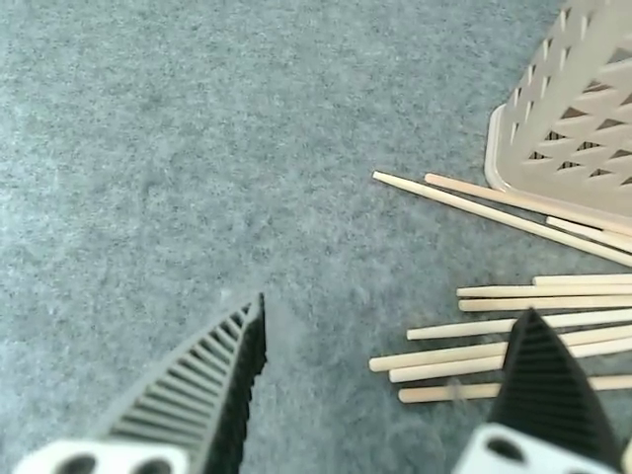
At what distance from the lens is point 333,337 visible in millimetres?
189

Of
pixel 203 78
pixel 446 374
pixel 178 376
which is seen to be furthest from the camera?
pixel 203 78

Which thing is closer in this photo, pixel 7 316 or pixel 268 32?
pixel 7 316

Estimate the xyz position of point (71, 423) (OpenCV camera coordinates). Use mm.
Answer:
(-97, 73, 178)

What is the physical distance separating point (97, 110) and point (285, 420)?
18.0 cm

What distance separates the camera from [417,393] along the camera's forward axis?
0.596ft

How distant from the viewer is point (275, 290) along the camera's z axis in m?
0.197

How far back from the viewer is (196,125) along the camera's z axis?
0.229 meters

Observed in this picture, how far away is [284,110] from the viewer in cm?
23.3

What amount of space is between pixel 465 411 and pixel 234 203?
5.32 inches

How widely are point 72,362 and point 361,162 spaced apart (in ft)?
0.516

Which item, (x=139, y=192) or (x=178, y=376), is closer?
(x=178, y=376)

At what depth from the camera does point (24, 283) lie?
0.198 meters

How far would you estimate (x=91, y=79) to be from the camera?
0.783 ft

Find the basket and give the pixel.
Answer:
(583, 110)

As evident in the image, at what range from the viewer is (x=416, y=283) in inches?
7.79

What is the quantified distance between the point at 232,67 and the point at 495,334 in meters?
0.188

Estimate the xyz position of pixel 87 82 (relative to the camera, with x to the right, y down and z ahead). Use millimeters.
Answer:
(-121, -84, 238)
